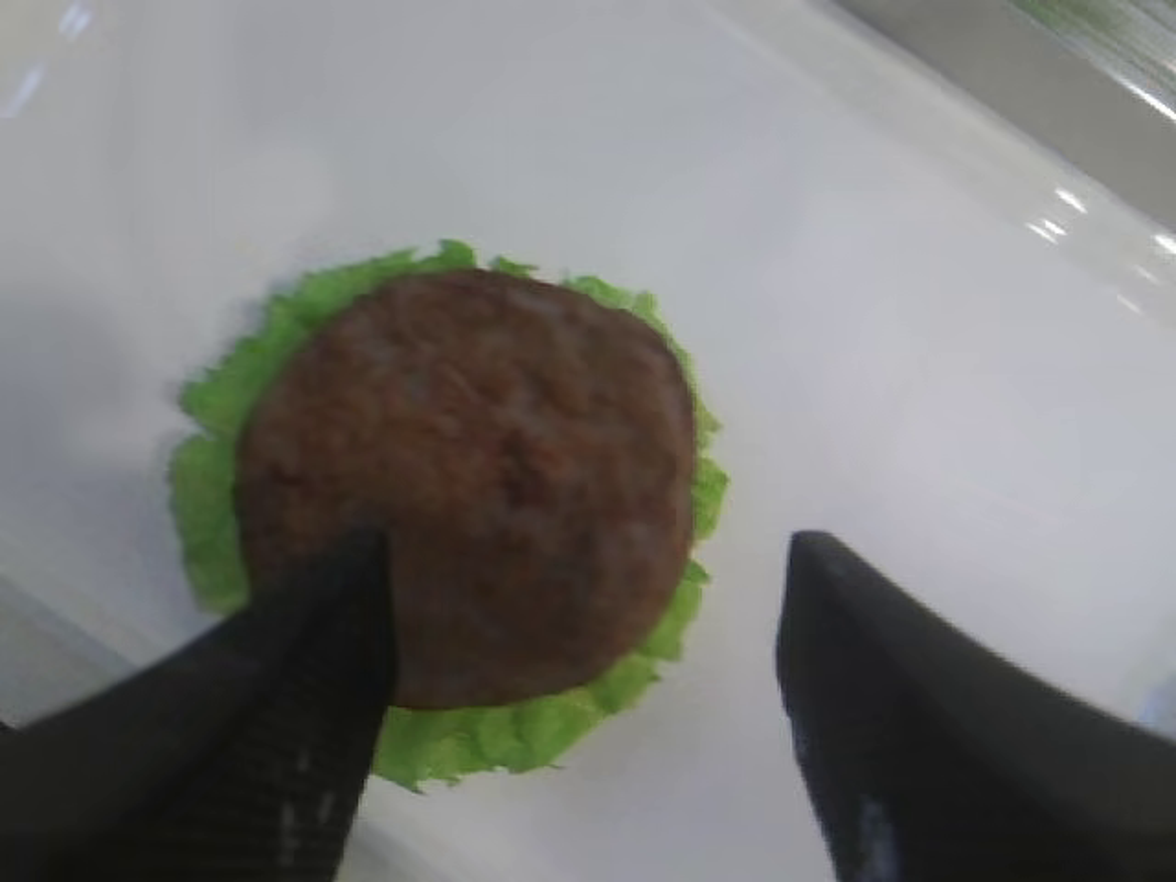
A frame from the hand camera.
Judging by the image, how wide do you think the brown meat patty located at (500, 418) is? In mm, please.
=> 90 mm wide.
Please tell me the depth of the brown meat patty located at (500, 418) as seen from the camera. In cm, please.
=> 17.6 cm or so.
